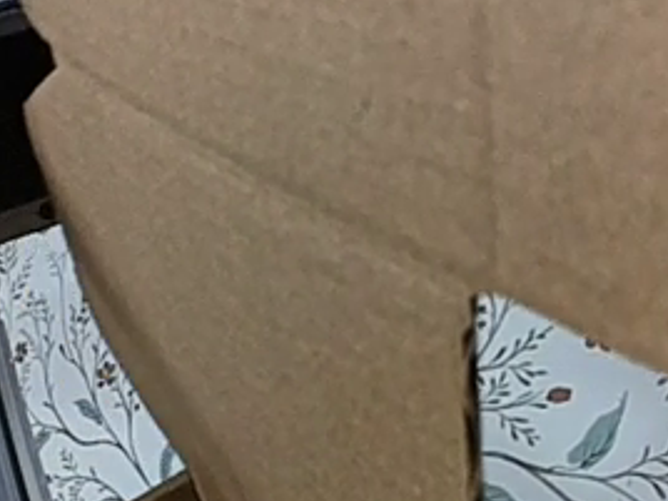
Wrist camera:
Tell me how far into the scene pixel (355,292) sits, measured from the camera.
approx. 76 millimetres

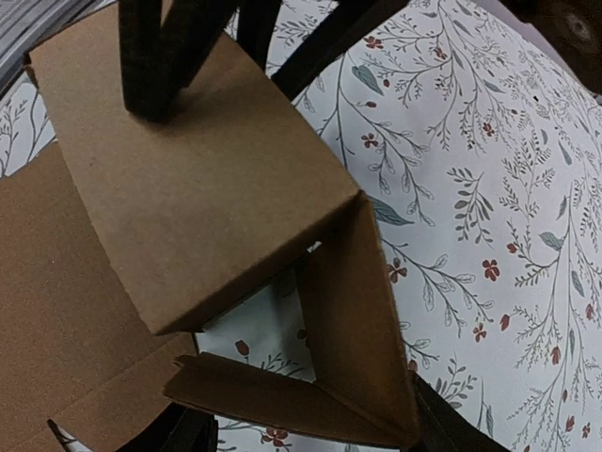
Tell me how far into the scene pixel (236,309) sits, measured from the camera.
approx. 157 millimetres

